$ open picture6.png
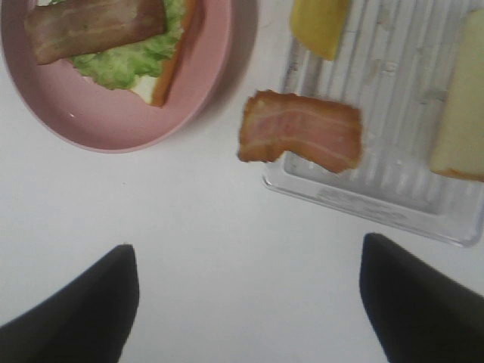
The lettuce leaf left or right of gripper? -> left
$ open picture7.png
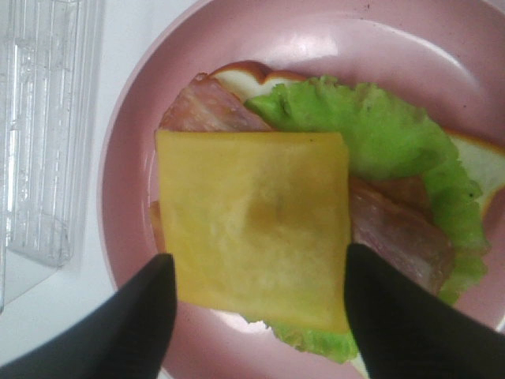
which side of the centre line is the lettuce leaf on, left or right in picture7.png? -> right
